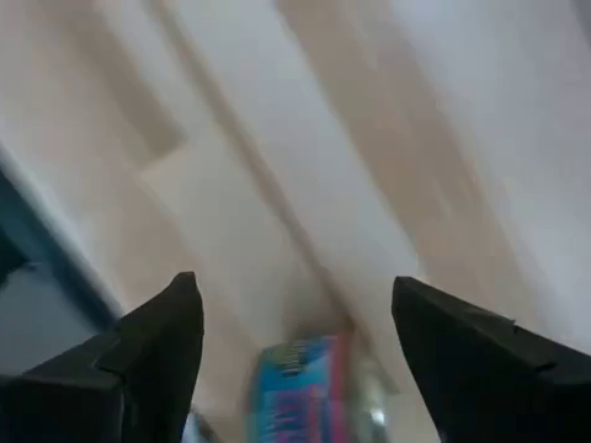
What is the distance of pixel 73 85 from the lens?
0.526 feet

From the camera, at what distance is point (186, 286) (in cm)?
9.5

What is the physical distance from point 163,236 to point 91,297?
5.3cm

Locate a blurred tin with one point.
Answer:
(298, 393)

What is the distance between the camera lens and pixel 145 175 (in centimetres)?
17.1

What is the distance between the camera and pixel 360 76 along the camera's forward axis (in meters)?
0.155

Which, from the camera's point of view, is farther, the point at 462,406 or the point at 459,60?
the point at 459,60

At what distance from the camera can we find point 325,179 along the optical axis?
16.7cm

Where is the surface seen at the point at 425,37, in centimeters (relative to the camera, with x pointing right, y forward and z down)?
(4.7, 15.0, -6.7)

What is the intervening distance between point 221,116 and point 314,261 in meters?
0.074

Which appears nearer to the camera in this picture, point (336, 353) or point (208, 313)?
point (336, 353)

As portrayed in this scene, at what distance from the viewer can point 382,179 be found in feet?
0.545

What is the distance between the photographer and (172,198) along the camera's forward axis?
0.173 metres

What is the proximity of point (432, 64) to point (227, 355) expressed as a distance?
6.18 inches

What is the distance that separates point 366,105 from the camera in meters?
0.158

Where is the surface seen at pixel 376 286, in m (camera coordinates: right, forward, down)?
(0.035, 0.181, 0.029)

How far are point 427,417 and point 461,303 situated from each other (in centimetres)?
13.7

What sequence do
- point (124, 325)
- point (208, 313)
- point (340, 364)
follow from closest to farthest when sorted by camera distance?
point (124, 325) < point (340, 364) < point (208, 313)
